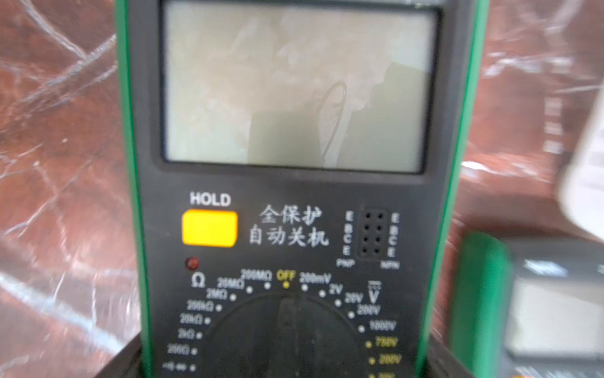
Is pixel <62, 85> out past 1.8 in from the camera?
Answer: yes
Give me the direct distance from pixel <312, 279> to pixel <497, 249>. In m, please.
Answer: 0.114 m
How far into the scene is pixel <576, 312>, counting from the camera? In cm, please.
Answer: 14.3 cm
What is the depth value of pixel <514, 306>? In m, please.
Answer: 0.136 m
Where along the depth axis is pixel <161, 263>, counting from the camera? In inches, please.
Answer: 2.5 in
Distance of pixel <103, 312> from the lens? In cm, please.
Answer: 12.7 cm
